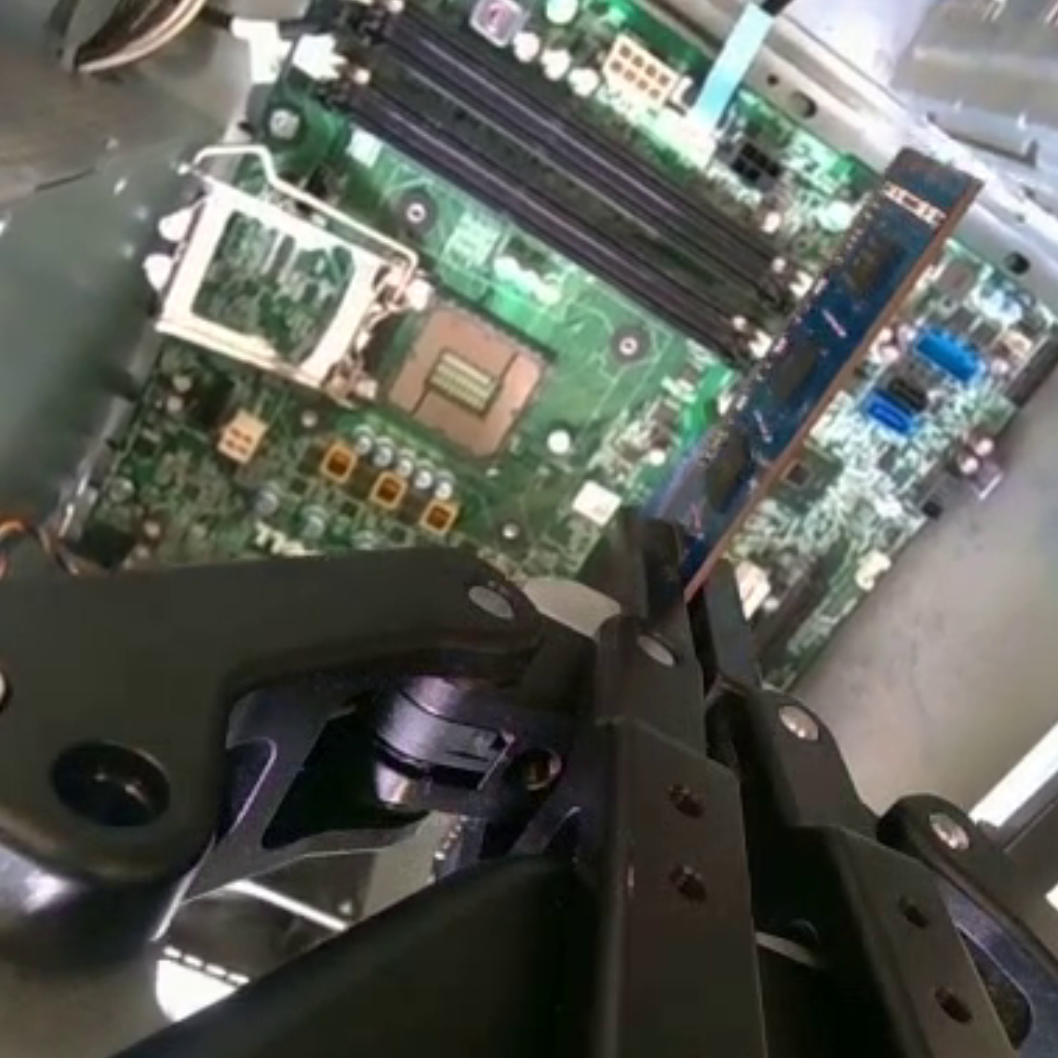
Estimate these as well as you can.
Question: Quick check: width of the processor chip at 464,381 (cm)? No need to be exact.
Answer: 4 centimetres

